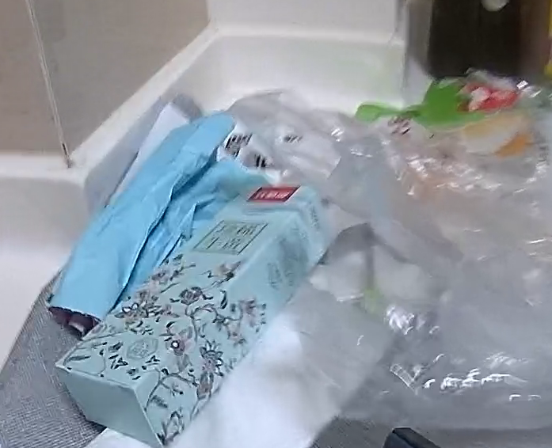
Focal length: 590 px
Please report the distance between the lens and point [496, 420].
223mm.
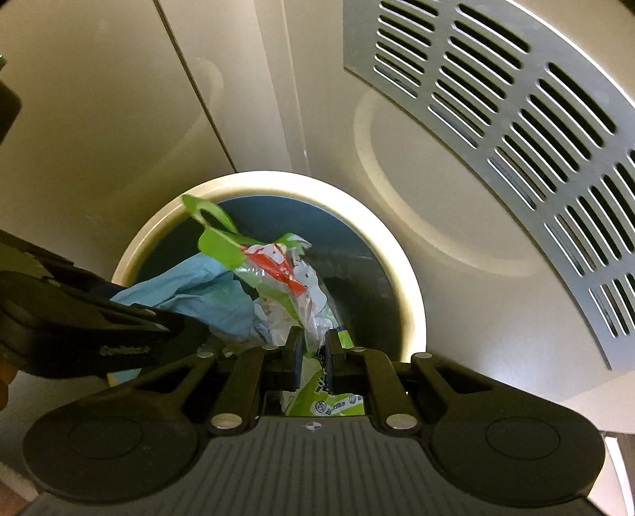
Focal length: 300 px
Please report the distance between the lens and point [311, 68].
209mm.
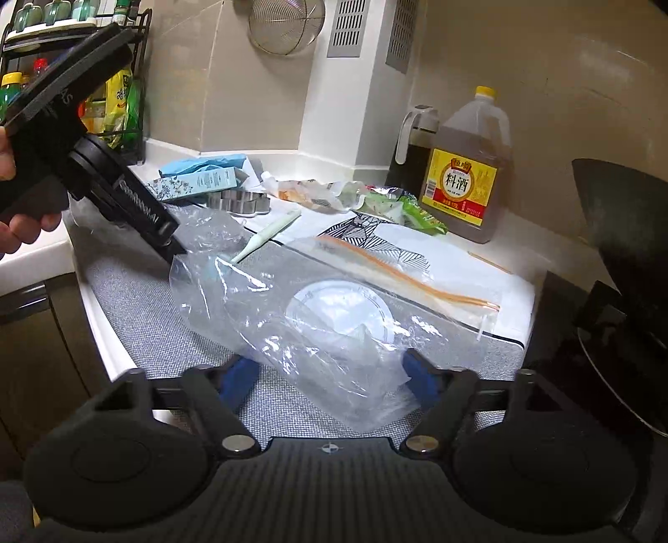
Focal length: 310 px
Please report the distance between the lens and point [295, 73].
528mm.
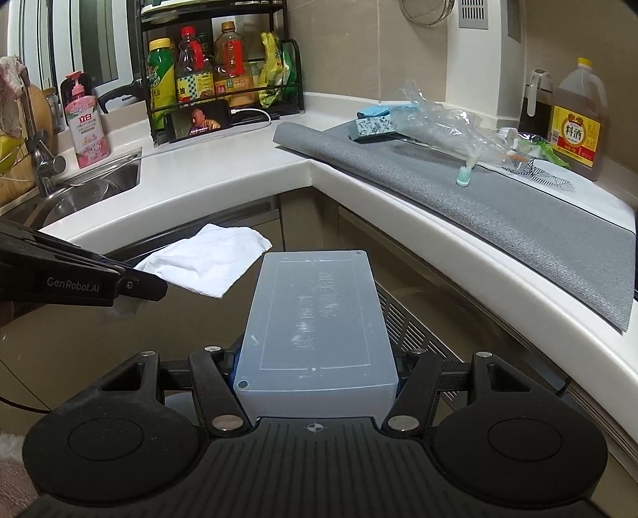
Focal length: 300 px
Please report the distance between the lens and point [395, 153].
404mm.
